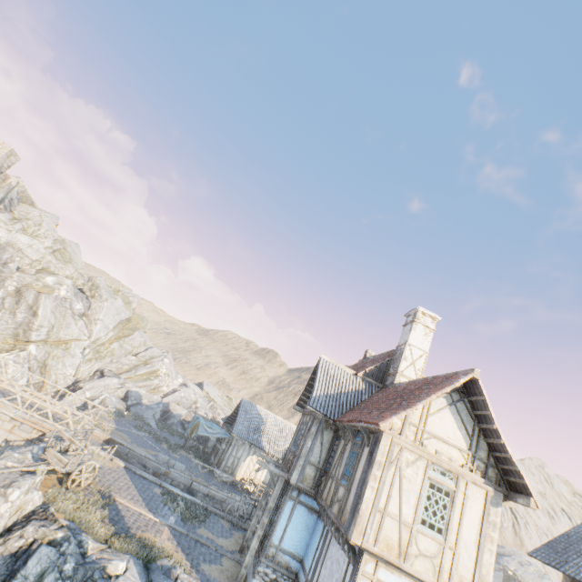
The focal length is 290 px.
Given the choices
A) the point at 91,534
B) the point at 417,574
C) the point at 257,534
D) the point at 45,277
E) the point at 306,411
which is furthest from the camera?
the point at 45,277

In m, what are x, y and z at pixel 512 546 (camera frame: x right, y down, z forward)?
(43.80, 50.64, 57.56)

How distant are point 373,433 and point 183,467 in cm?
1661

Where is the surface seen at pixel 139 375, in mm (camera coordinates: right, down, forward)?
(-18861, 10479, 36250)

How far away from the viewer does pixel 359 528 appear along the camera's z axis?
8.19 meters

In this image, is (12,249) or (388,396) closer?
(388,396)

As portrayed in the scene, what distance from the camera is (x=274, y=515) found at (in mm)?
13000

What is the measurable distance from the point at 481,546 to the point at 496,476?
79.3 inches

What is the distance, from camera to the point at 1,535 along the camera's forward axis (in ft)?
27.6

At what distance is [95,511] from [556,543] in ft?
63.9

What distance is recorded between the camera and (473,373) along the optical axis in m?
9.53

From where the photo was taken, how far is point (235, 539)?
1495 centimetres

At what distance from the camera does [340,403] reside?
1401cm

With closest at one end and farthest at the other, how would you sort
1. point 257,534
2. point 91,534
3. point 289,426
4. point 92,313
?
point 91,534 < point 257,534 < point 289,426 < point 92,313

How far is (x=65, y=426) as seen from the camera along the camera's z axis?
17.7 meters

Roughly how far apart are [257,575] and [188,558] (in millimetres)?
2768

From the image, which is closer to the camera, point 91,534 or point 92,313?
point 91,534

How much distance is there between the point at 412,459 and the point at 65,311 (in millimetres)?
38535

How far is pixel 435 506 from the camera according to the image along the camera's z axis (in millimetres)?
8625

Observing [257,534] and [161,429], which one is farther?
[161,429]

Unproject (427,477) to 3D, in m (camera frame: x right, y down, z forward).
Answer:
(4.19, 5.71, 8.90)

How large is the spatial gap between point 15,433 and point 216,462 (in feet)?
51.1

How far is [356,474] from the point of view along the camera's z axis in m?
9.47
